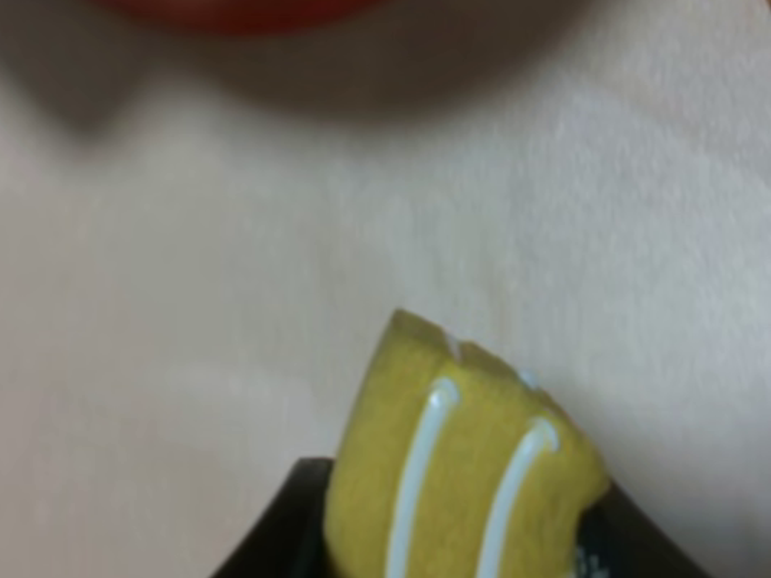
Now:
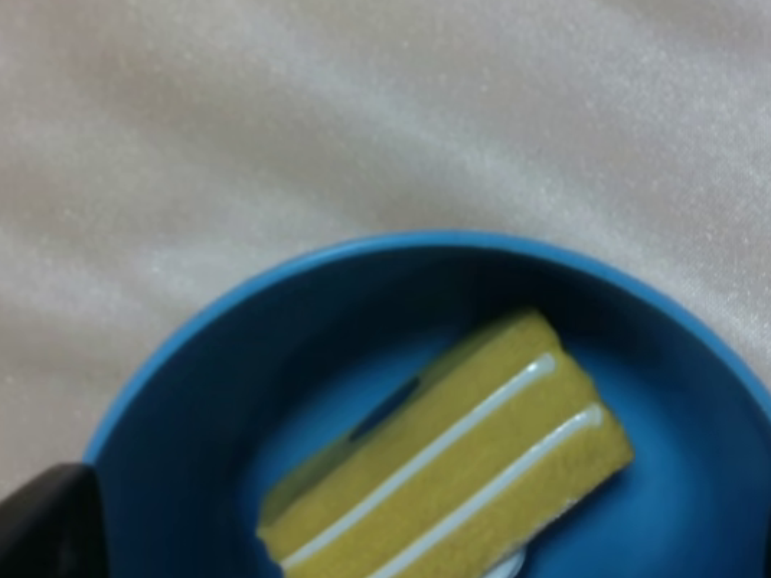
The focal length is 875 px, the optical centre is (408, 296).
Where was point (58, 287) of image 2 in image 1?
out of view
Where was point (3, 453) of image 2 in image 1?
out of view
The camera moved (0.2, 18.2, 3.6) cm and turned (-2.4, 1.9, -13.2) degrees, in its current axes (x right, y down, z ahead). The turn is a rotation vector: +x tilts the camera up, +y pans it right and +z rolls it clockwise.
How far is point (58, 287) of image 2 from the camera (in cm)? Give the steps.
Same point in image 1: out of view, so can't triangulate
Depth by eye ≈ 17.8 cm
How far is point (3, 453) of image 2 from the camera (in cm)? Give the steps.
Same point in image 1: out of view, so can't triangulate
Depth by eye ≈ 18.2 cm
